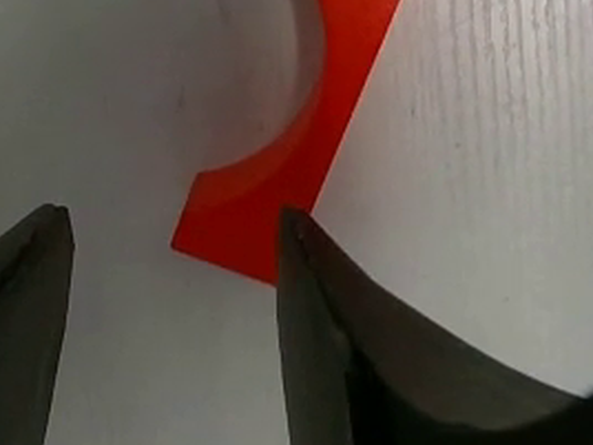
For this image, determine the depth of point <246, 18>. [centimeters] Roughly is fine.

18 centimeters.

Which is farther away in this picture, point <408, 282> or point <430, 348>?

The more distant is point <408, 282>.

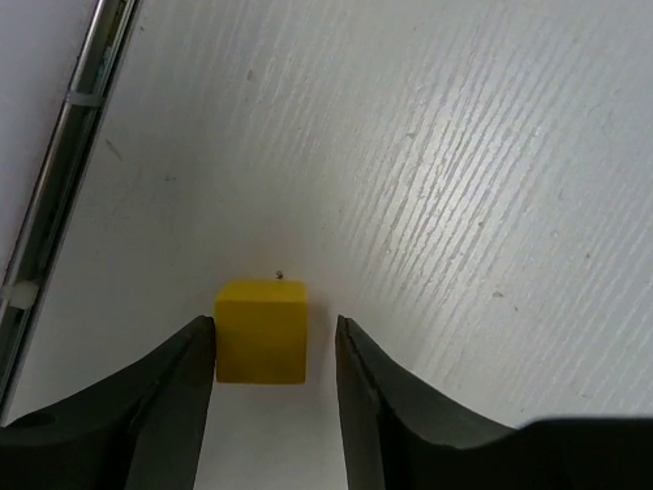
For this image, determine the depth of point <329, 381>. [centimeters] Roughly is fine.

17 centimeters.

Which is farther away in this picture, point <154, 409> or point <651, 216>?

The more distant is point <651, 216>.

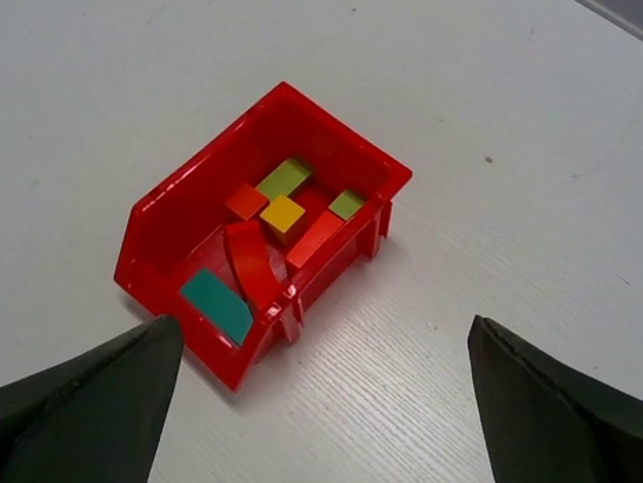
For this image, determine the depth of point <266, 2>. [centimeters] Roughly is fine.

55 centimeters.

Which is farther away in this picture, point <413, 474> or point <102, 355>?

The more distant is point <413, 474>.

